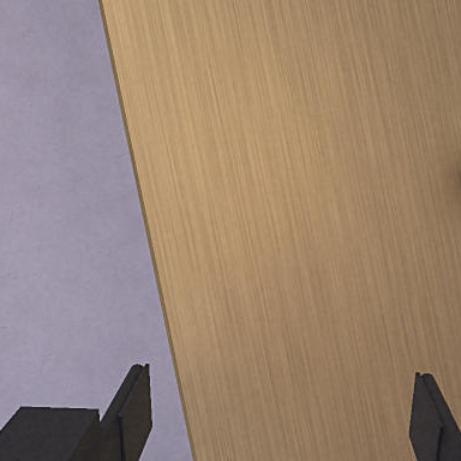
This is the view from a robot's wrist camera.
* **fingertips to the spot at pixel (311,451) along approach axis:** 12.8 cm
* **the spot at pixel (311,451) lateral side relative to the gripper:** right
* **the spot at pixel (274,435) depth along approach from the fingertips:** 12.6 cm
